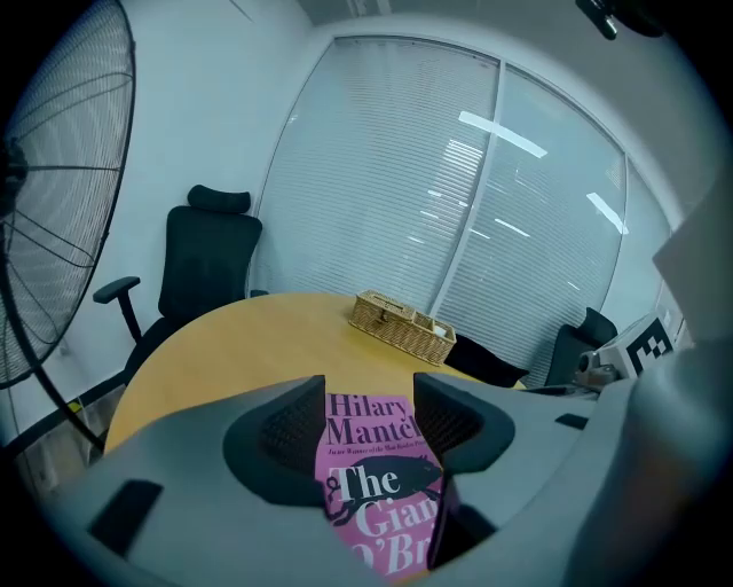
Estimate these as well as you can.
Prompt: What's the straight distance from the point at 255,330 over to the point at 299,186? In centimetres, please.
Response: approx. 74.9 cm

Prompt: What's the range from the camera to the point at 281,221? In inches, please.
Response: approx. 32.1 in

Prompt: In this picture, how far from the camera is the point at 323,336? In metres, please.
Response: approx. 0.409 m

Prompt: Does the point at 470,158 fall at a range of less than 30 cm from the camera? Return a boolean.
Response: false

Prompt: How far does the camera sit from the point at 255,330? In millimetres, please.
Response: approx. 336 mm

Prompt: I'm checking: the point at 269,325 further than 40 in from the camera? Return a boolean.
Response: false

